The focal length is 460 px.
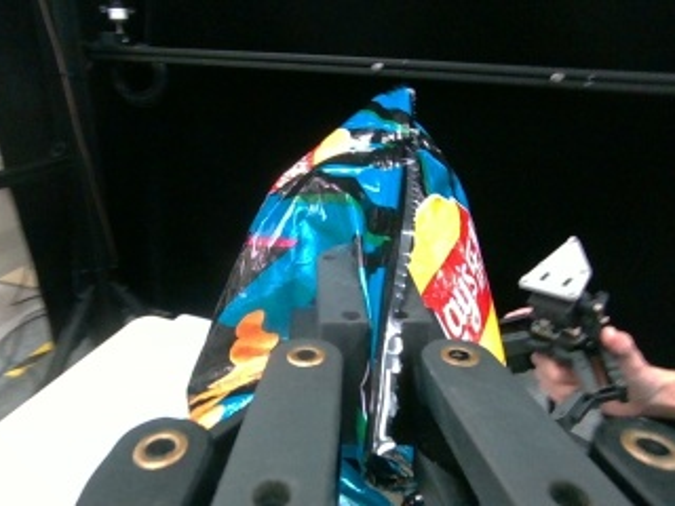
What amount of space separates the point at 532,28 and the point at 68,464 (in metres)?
1.219

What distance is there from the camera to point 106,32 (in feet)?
4.152

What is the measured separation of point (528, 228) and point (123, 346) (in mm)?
1007

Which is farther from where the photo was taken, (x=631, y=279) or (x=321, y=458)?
(x=631, y=279)

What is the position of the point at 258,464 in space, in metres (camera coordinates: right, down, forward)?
(-0.009, 0.024, 0.050)

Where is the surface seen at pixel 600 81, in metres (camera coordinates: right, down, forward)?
(0.583, -0.383, 1.044)

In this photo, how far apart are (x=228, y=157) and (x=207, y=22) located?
14.87 inches

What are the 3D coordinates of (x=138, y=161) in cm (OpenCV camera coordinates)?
(-64.1, -29.5, 142.8)

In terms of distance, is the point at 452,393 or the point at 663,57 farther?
the point at 663,57

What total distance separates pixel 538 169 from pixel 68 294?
1.423 metres

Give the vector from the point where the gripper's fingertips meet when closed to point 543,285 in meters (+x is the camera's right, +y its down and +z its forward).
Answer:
(0.191, 0.025, 0.332)

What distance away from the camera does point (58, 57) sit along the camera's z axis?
1.145 metres

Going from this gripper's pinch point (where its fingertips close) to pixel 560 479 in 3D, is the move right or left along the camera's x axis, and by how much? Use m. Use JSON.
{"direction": "right", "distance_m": 0.019}

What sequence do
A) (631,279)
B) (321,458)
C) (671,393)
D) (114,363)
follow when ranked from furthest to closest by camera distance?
(631,279) > (114,363) > (671,393) > (321,458)

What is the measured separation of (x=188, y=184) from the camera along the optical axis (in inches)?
55.63

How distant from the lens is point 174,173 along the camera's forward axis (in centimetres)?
141.4

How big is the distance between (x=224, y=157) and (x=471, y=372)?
136.6 centimetres

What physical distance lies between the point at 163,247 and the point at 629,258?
1377mm

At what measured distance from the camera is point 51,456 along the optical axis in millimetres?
447

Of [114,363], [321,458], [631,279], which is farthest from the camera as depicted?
[631,279]

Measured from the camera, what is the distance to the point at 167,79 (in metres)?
1.309

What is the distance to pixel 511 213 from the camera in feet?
3.966

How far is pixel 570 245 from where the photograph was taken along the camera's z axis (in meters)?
0.471

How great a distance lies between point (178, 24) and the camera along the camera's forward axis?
50.45 inches

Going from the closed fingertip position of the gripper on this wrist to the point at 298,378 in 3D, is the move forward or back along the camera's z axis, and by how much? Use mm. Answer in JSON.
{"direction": "back", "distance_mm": 48}

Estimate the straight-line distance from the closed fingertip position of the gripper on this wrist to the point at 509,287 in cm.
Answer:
125.7

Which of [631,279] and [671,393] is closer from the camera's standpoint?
[671,393]
